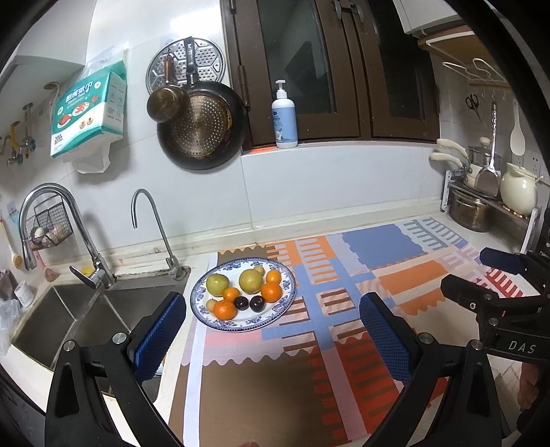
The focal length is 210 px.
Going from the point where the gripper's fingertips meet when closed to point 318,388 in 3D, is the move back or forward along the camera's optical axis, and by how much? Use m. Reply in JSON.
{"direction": "forward", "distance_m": 0.095}

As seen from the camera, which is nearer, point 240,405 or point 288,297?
point 240,405

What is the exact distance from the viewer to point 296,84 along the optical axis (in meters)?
0.49

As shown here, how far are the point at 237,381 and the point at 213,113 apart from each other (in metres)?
0.51

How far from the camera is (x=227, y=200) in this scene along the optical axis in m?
0.55

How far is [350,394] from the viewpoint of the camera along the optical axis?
0.21m

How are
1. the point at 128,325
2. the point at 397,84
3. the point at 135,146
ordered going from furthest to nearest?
1. the point at 397,84
2. the point at 135,146
3. the point at 128,325

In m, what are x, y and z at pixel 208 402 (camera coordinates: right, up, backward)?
(-0.089, -0.236, -0.217)

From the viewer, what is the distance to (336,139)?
569mm

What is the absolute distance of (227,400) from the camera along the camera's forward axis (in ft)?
0.72

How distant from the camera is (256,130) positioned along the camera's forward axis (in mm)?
537

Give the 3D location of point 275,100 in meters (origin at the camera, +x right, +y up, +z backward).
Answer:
(0.008, 0.372, -0.508)

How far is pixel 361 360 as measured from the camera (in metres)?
0.25

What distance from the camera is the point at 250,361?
0.28m

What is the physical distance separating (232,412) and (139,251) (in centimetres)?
55.2

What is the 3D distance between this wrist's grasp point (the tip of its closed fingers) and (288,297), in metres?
0.27

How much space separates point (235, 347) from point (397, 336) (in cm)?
30.0

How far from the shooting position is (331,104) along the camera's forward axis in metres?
0.53

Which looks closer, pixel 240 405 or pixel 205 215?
pixel 240 405

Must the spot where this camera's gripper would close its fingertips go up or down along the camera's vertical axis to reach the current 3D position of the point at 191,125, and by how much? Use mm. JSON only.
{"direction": "up", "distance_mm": 282}

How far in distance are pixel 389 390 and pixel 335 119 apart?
0.65 meters

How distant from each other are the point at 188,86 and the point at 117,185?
34.4cm

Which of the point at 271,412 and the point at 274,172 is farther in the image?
the point at 274,172

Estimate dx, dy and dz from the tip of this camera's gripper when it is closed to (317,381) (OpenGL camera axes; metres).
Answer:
(0.062, -0.169, -0.106)

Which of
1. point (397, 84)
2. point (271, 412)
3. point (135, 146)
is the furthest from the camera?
point (397, 84)

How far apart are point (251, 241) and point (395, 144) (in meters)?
0.54

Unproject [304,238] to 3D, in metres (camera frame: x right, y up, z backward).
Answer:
(0.088, -0.014, -0.584)
